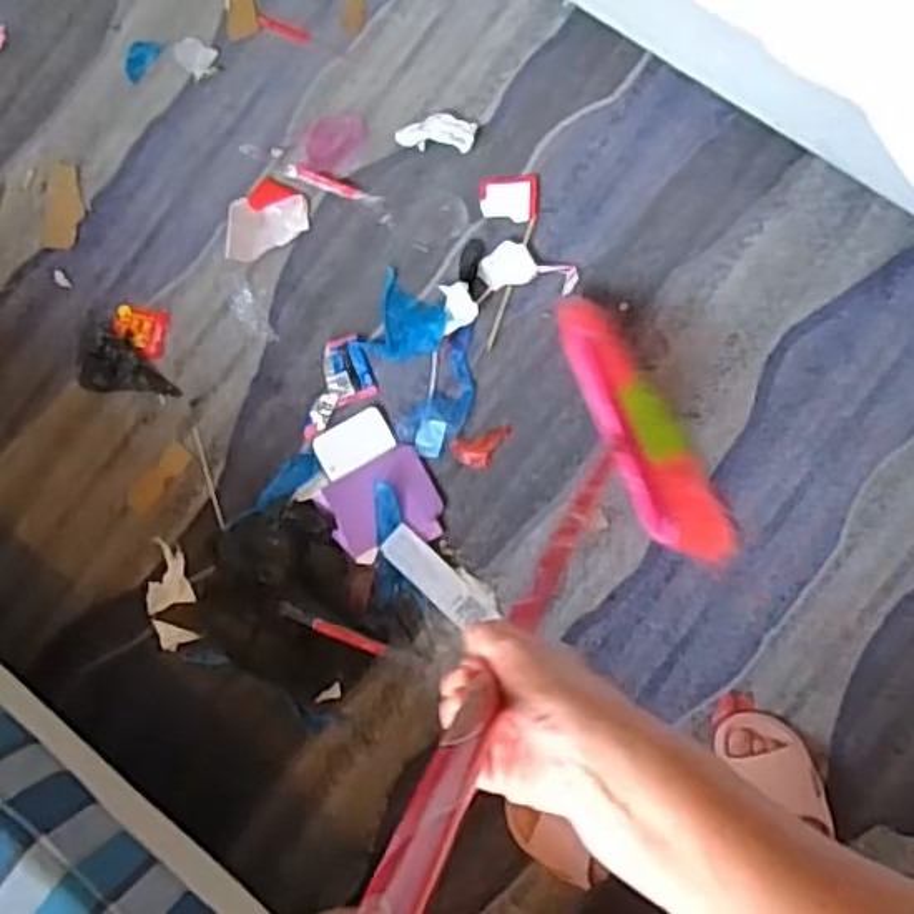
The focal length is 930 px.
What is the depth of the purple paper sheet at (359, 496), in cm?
118.8
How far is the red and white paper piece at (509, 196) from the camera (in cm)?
123.4
